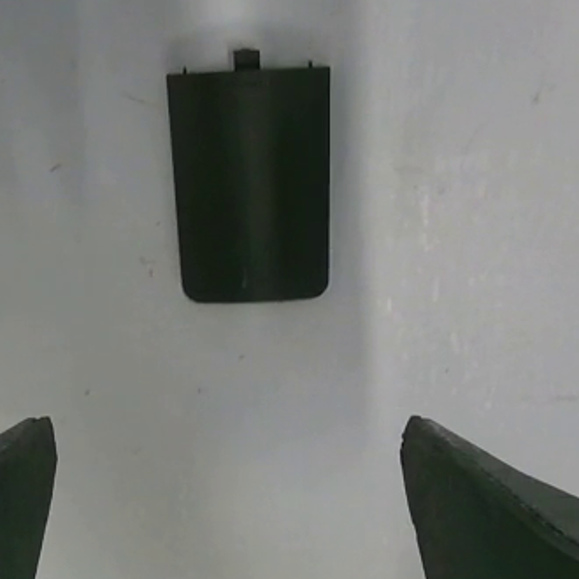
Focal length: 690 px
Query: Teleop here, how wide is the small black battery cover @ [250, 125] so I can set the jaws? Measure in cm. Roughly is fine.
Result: 4
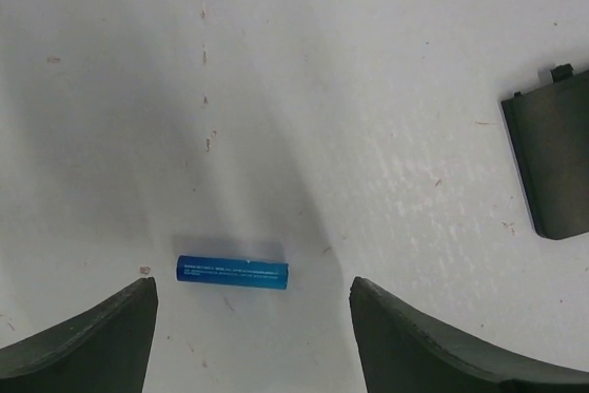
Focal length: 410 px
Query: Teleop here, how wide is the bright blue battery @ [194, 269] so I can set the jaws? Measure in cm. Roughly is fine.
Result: 1
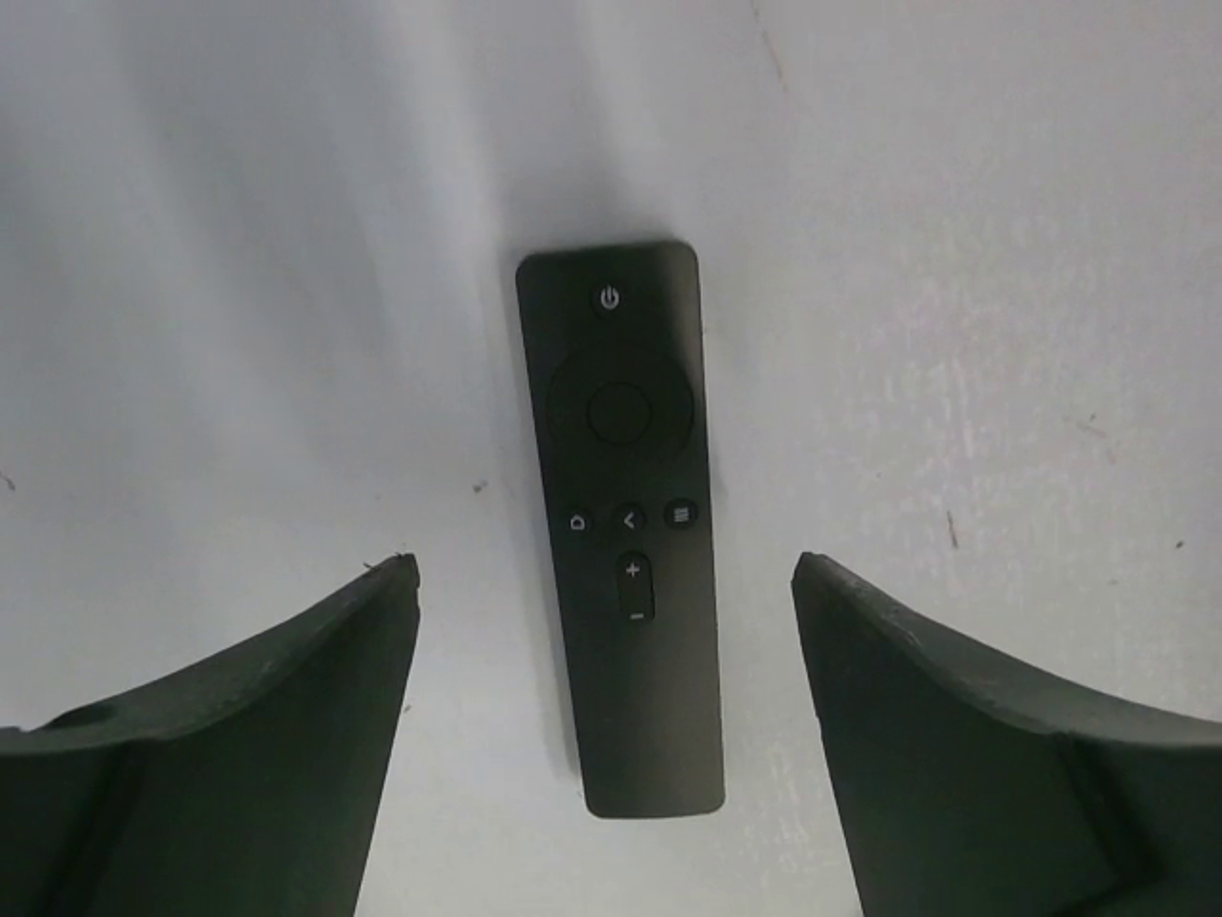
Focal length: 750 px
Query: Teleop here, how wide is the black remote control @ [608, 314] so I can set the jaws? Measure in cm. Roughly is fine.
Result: 4
